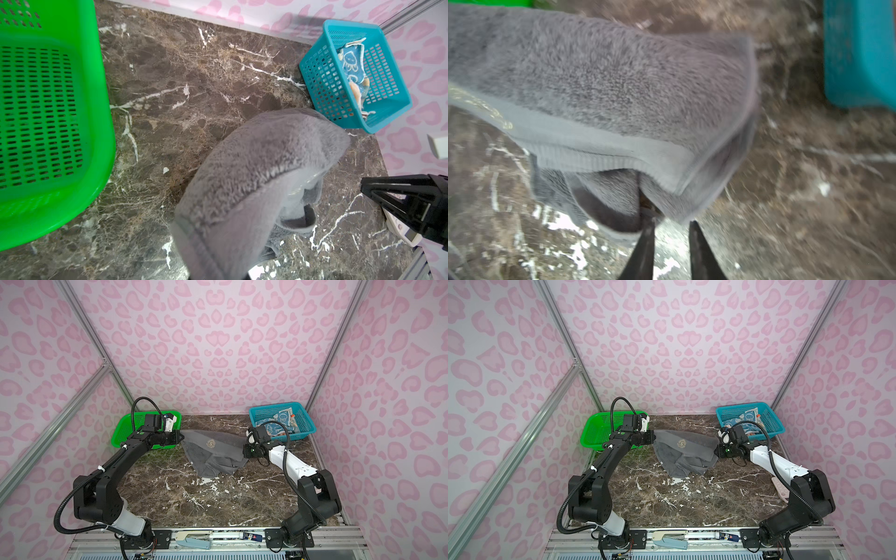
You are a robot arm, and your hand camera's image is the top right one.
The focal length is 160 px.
Operator question: is the dark-grey towel at pixel column 617, row 80 on the right of the gripper? Answer: no
how far in front of the tool tip is the dark-grey towel at pixel column 617, row 80, along the approach Answer: 64 millimeters
